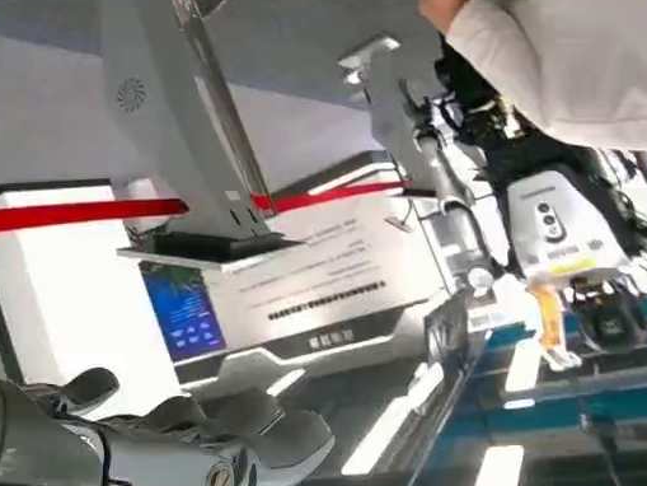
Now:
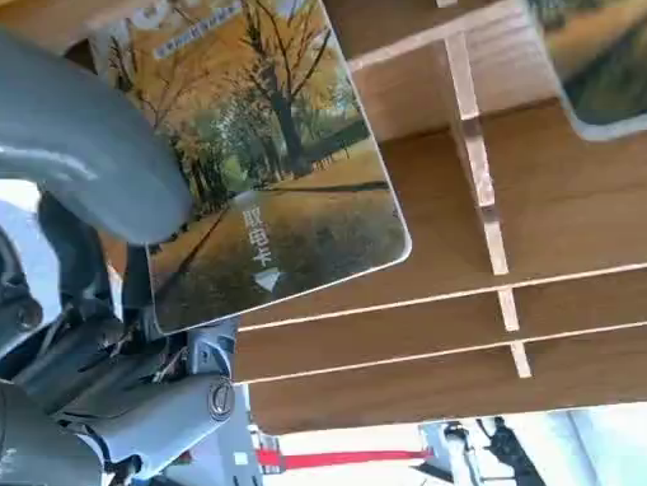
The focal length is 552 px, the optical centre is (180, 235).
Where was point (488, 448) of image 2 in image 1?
[458, 138]
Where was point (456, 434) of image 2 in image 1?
[430, 136]
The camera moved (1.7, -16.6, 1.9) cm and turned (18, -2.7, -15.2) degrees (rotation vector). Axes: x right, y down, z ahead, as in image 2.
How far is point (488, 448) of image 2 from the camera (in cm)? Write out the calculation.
In image 1: (458, 138)
Lens distortion: small
With the camera's turn undone = (458, 138) rotated by (-18, 2.7, 15.2) degrees = (489, 394)
Disparity in y = 394 - 448 = -54 px
Pixels from centre = 394 - 235 = 159 px
Depth = (focal length * move down - pixels from centre * move ahead) / disparity = (552 * (-16.6) - 159 * 1.9) / (-54) = (-9163.2 - 302.1) / (-54) = -9465.3 / (-54) = 175.3 cm
